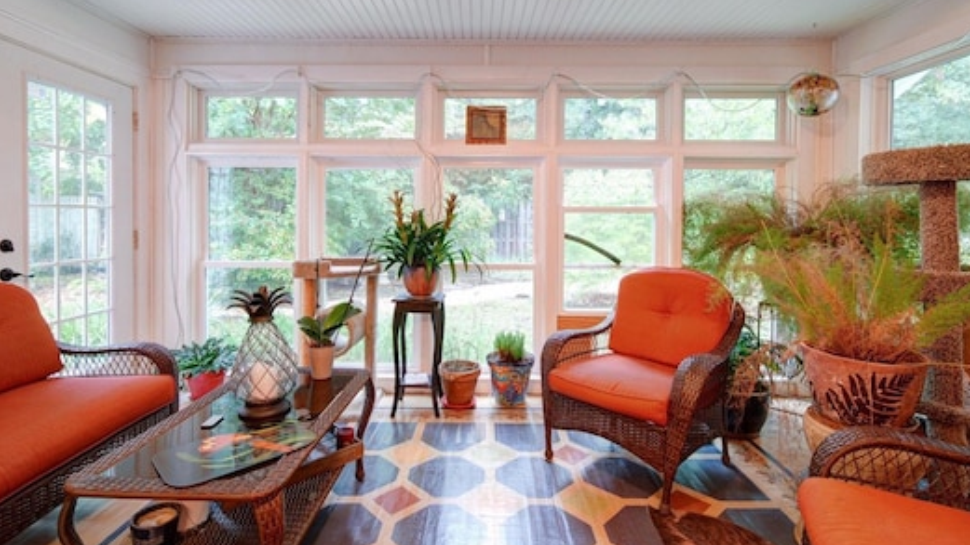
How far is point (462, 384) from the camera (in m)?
2.787
